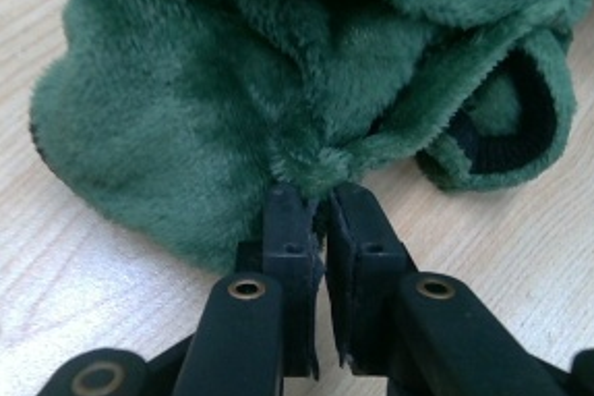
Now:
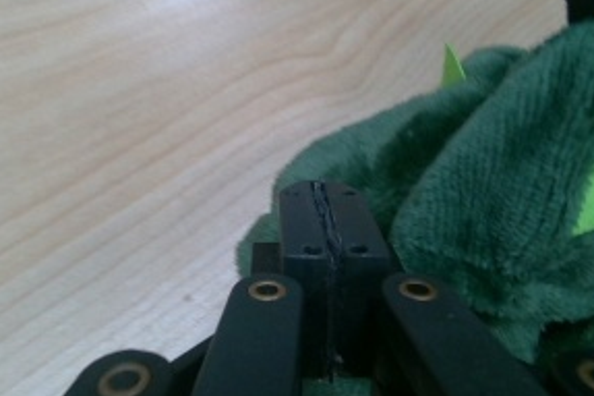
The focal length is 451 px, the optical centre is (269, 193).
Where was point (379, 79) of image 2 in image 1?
out of view
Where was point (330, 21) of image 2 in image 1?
out of view
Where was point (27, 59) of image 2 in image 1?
out of view
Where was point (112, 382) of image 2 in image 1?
on the gripper
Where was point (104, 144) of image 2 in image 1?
out of view
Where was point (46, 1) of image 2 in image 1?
out of view
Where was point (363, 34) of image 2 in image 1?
out of view
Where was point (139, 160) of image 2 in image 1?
out of view
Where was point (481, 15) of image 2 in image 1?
out of view
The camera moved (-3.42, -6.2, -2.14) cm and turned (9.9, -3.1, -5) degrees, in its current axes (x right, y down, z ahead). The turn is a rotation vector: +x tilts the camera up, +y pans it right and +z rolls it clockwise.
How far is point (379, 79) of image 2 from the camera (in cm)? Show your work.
In image 1: out of view, so can't triangulate
Depth ≈ 22.4 cm
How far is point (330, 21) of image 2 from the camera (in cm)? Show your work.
In image 1: out of view, so can't triangulate
Depth ≈ 23.8 cm
